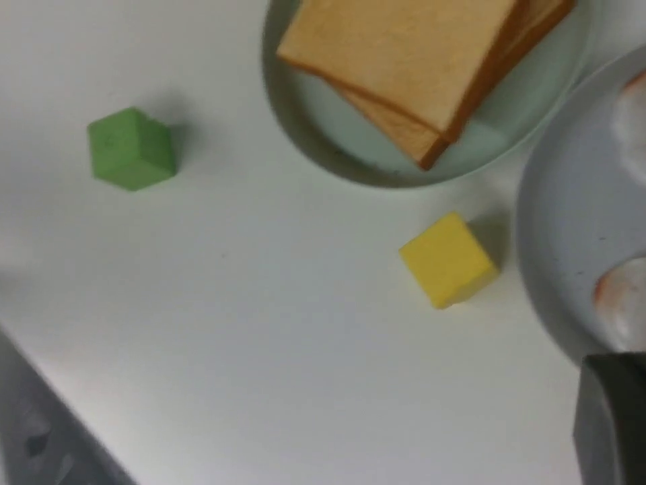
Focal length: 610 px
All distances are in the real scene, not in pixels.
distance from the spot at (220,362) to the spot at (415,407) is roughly 12 cm
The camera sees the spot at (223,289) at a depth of 38 cm.
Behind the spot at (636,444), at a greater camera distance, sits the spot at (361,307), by 27 cm.
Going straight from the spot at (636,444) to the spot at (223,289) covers 32 cm.
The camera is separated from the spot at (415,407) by 32 cm.
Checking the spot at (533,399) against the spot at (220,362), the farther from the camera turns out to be the spot at (220,362).
